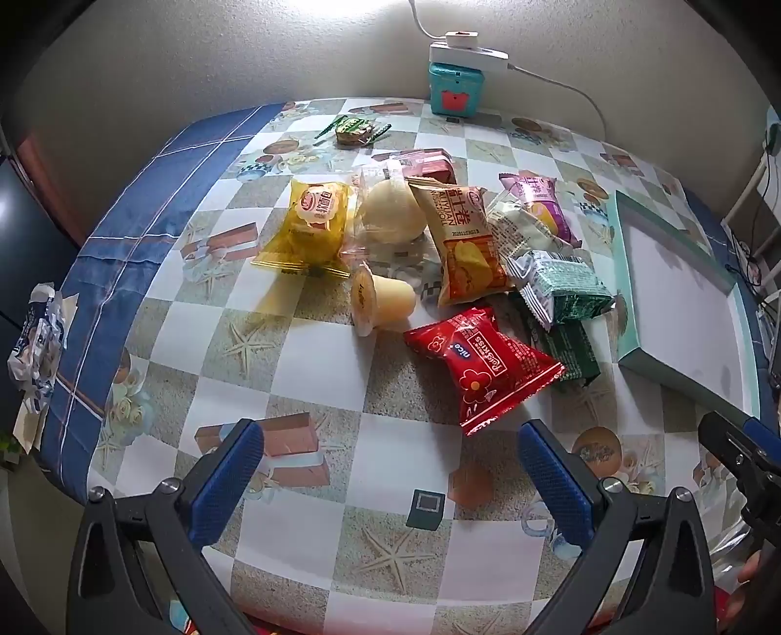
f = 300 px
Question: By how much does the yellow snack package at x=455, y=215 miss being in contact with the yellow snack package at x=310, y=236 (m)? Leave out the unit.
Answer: 0.051

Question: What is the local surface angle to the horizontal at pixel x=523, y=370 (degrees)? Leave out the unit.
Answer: 19

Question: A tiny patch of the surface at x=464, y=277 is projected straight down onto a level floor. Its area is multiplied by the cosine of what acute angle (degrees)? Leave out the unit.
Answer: 48

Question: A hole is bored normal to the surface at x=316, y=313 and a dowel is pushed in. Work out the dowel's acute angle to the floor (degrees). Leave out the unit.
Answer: 90

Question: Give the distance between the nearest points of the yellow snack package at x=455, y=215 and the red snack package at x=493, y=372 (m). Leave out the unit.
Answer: 0.012

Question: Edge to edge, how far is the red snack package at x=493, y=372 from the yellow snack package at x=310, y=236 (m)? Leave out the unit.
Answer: 0.069

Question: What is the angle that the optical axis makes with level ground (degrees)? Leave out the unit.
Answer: 62

